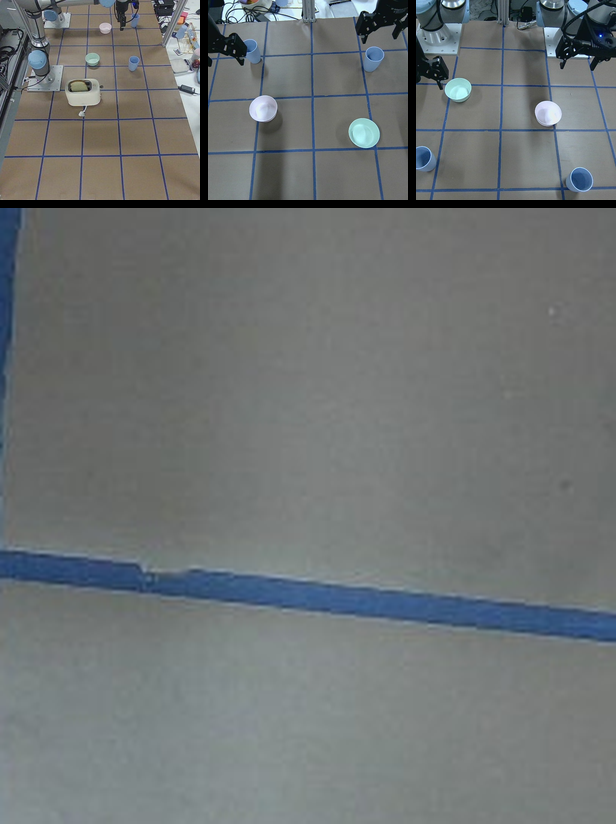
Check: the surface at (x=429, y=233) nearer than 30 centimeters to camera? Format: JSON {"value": false}
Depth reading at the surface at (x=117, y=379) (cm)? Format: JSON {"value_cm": 49.0}
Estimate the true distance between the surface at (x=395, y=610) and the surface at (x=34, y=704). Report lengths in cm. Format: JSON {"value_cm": 12.8}
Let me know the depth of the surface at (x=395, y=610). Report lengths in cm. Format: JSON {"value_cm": 48.3}
